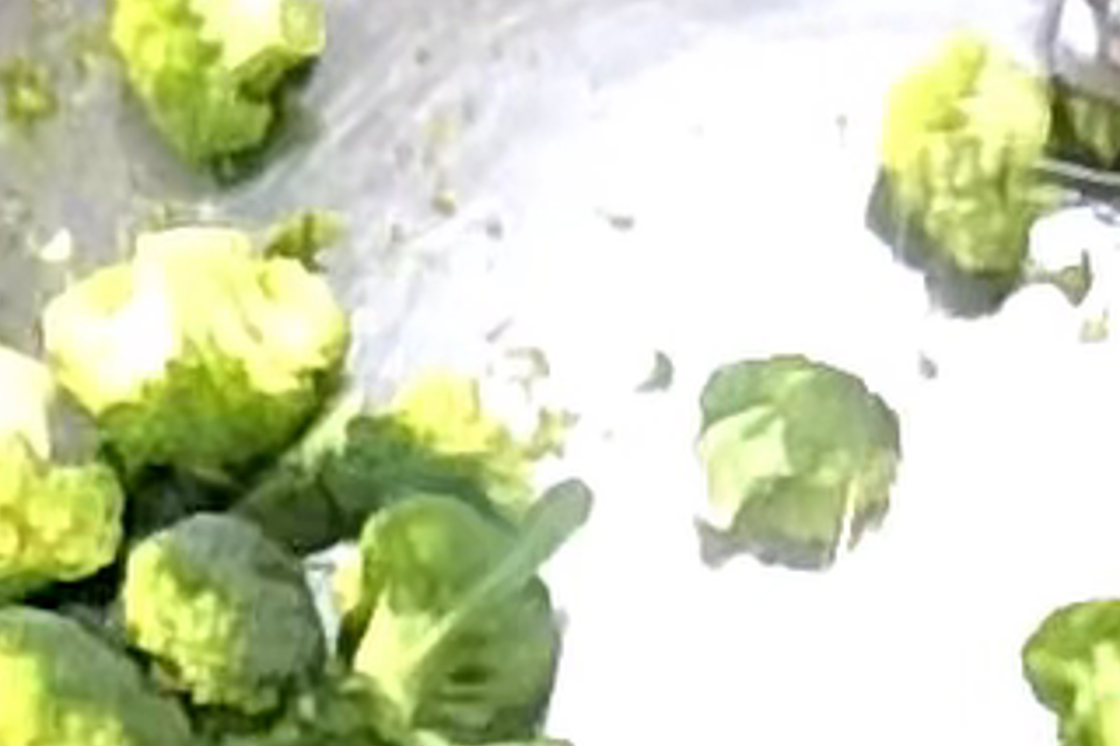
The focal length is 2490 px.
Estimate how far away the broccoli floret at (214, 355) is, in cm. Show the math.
Edge pixels: (42, 347), (350, 347)
True size ≈ 6.5 cm
Size in pixels = 350 − 42 = 308 px
Distance from the camera = focal length × true size ÷ size in pixels = 2490 × 6.5 ÷ 308 = 52.5 cm
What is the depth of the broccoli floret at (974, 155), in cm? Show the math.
Edge pixels: (974, 35), (957, 305)
True size ≈ 5.9 cm
Size in pixels = √((974 − 957)² + (305 − 35)²) = 271 px
Distance from the camera = focal length × true size ÷ size in pixels = 2490 × 5.9 ÷ 271 = 54.2 cm
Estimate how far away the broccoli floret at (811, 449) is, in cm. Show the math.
Edge pixels: (798, 355), (798, 569)
True size ≈ 4.5 cm
Size in pixels = 569 − 355 = 214 px
Distance from the camera = focal length × true size ÷ size in pixels = 2490 × 4.5 ÷ 214 = 52.4 cm
